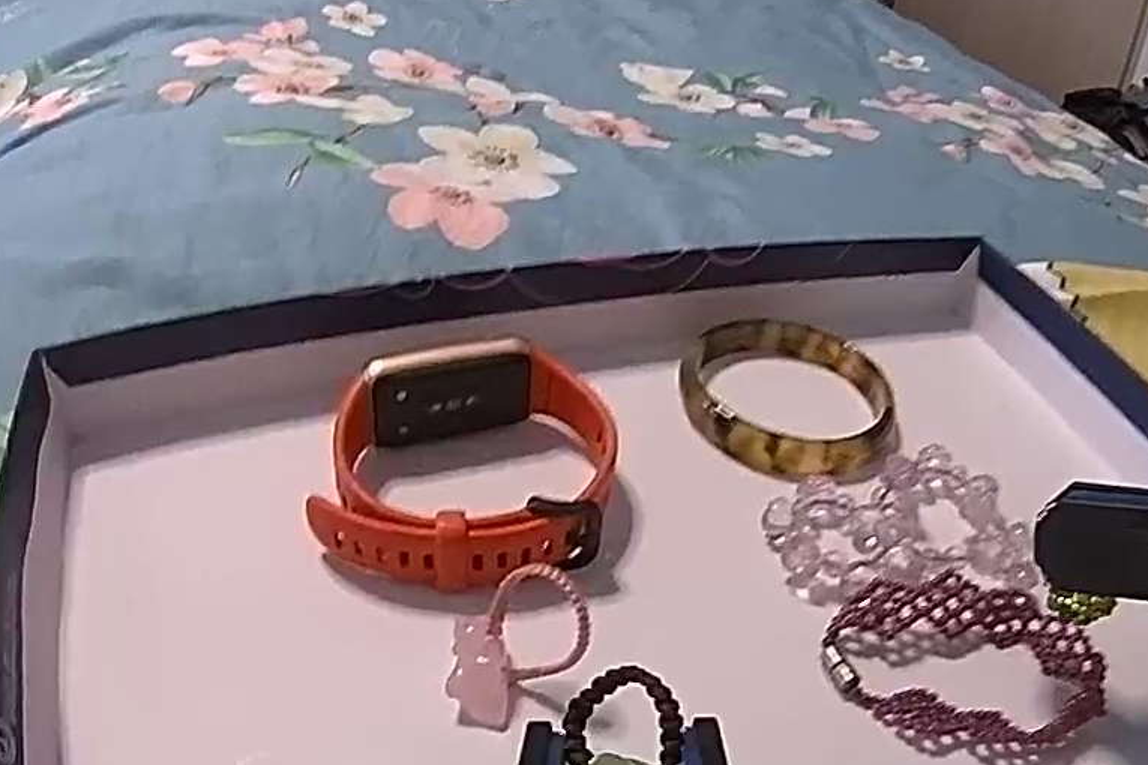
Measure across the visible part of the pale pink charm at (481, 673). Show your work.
Physical size ~ 2.0 cm
Endpoints: (475, 723), (489, 618)
Apparent size = sqrt((489 - 475)**2 + (723 - 618)**2) = 106 px
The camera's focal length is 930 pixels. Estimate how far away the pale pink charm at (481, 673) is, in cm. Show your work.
Depth = focal length * physical size / apparent size = 930 * 2.0 / 106 = 17.5 cm
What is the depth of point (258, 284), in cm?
39.1
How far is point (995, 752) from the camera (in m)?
0.18
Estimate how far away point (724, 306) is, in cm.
26.9
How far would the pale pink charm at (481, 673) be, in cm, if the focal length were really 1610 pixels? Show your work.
Depth = focal length * physical size / apparent size = 1610 * 2.0 / 106 = 30.4 cm
